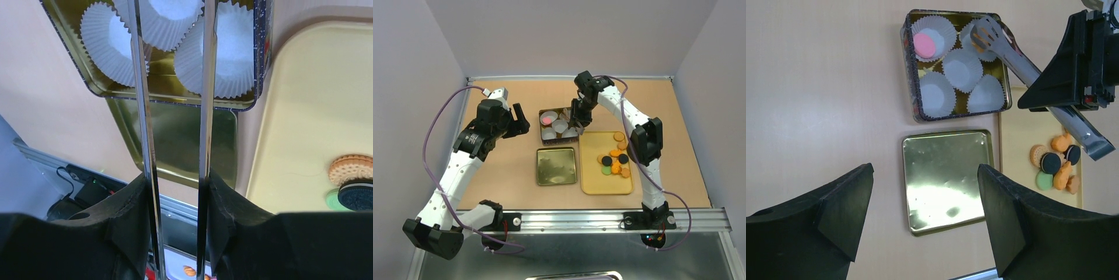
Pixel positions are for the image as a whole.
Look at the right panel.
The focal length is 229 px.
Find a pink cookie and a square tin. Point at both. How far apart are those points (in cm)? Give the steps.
Pink cookie: at (924, 42), depth ≈ 37.8 cm
Square tin: at (913, 79), depth ≈ 35.3 cm
Gap across the image ≈ 7.0 cm
Depth gap = 37.8 − 35.3 = 2.5 cm
Distance = √(gap across the image² + depth gap²) = √(7.0² + 2.5²) = 7.4 cm
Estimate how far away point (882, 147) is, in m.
0.38
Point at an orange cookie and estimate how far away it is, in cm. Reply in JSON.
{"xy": [981, 39], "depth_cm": 35.8}
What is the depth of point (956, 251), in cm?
42.2
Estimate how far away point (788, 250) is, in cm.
6.5
